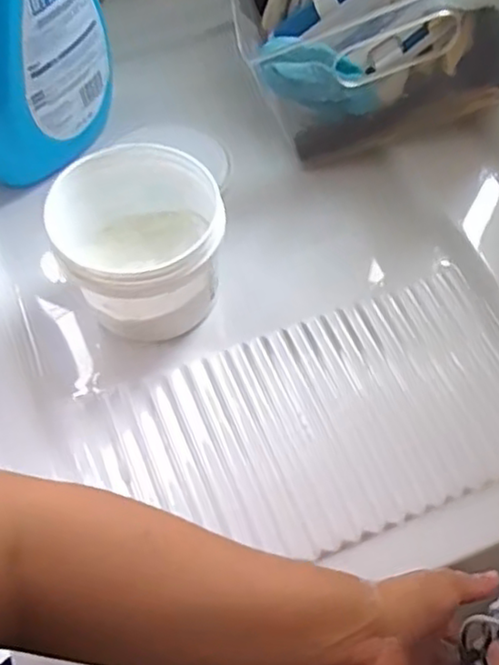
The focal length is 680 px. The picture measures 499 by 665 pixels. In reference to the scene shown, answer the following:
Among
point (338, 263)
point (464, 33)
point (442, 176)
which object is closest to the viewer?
point (464, 33)

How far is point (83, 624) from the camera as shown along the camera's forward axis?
34.5 cm

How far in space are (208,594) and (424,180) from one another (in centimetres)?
48.3

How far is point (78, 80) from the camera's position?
0.646 m

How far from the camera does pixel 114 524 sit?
0.358 m

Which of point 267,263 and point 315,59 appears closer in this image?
point 315,59

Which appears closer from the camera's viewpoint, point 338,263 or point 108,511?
point 108,511

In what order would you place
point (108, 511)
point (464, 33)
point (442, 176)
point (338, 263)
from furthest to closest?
1. point (338, 263)
2. point (442, 176)
3. point (464, 33)
4. point (108, 511)

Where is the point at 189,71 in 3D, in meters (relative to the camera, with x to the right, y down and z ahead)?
(-0.061, -0.273, 0.762)

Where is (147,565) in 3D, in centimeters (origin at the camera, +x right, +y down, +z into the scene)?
(-5.4, 12.5, 35.4)

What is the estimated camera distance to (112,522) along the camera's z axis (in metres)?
0.358

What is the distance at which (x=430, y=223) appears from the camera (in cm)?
72.6

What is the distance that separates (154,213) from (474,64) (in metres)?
0.300

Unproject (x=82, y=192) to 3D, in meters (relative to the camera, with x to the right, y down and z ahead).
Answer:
(-0.131, -0.108, 0.563)

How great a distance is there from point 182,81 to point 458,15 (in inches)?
12.17

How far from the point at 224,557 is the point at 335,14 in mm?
492

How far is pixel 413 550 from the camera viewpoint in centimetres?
46.9

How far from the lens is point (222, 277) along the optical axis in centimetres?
75.1

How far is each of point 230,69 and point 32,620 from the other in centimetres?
58.9

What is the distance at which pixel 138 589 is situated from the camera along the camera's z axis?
0.350 meters

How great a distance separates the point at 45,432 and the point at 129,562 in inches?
12.27

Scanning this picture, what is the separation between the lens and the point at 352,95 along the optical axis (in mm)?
600

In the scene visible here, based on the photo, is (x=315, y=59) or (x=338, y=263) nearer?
(x=315, y=59)
